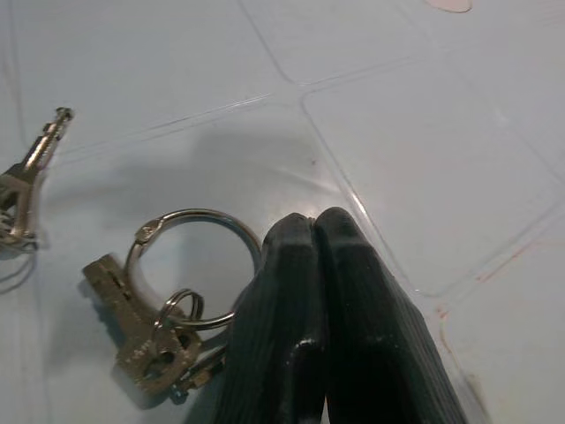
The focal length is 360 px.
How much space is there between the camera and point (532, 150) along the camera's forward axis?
182 mm

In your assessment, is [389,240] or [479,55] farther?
[479,55]

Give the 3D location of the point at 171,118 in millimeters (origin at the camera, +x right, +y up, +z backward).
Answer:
(-44, 37, -139)

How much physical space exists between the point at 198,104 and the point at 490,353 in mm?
139

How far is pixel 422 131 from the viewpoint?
17.0 centimetres

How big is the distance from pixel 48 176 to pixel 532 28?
327 mm

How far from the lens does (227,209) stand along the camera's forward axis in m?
0.122

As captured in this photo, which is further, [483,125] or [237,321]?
[483,125]

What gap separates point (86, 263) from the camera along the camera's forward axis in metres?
0.102

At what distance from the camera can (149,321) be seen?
0.313 feet

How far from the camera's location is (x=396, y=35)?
0.709ft

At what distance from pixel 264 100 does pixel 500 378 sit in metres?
0.134

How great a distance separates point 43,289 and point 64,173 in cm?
4.0

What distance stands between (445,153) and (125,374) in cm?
15.3

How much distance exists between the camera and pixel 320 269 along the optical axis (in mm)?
74

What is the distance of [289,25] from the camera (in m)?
0.196

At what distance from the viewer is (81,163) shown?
119mm

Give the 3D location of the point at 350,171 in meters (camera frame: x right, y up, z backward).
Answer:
(0.027, 0.016, -0.145)

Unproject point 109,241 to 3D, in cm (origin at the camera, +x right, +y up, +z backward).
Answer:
(-5.2, -0.9, -10.7)

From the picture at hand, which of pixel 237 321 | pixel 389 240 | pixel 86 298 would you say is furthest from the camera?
pixel 389 240

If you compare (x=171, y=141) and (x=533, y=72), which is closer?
(x=171, y=141)

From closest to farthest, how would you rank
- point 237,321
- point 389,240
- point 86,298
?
point 237,321
point 86,298
point 389,240

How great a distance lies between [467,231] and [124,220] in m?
0.126
